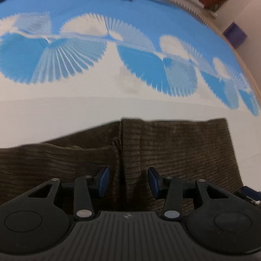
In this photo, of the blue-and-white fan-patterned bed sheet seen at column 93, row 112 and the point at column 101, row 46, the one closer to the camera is the blue-and-white fan-patterned bed sheet seen at column 93, row 112.
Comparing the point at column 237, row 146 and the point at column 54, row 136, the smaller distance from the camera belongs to the point at column 54, row 136.
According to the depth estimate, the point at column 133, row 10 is 19.1 in from the camera.
